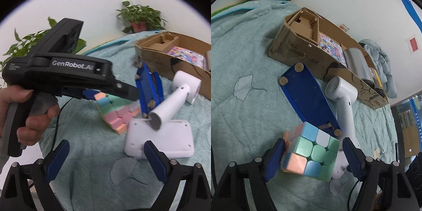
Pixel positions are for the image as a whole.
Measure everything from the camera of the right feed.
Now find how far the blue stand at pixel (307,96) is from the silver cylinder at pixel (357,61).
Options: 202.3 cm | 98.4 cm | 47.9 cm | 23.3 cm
23.3 cm
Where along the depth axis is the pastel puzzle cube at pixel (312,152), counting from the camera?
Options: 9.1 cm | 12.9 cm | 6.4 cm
9.1 cm
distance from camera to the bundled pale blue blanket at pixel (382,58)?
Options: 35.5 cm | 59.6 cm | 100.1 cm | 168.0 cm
59.6 cm
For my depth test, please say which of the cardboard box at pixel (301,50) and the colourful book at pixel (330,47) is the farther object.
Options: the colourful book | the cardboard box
the colourful book
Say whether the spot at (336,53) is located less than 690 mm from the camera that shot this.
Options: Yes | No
Yes
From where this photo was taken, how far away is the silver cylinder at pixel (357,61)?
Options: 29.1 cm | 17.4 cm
29.1 cm
